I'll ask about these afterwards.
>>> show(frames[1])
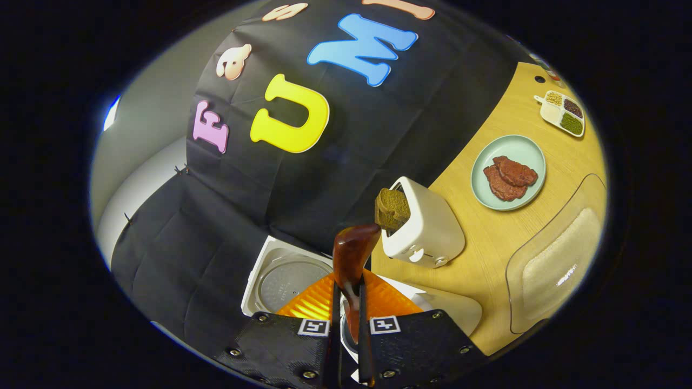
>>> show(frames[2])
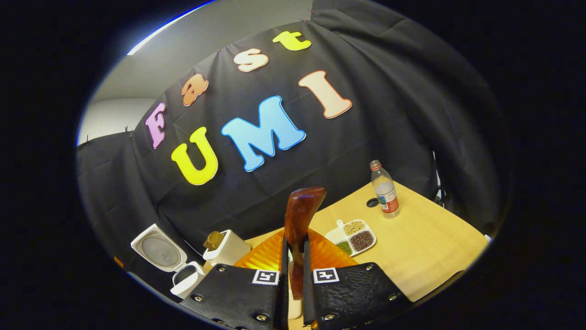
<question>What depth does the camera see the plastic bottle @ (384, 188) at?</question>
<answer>342 millimeters</answer>
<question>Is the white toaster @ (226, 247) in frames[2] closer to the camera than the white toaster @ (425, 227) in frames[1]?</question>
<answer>no</answer>
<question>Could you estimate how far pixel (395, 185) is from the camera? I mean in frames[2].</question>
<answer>497 millimeters</answer>
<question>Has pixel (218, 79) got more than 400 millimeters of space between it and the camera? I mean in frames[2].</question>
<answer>yes</answer>
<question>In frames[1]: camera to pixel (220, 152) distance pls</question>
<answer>685 millimeters</answer>
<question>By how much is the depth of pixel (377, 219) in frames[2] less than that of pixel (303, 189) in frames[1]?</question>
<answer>332 millimeters</answer>
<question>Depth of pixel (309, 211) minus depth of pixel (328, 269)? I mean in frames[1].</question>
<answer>457 millimeters</answer>
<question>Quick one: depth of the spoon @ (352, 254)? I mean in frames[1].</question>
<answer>96 millimeters</answer>
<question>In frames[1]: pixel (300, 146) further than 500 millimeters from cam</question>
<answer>yes</answer>
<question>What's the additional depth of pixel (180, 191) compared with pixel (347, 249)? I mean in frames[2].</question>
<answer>398 millimeters</answer>
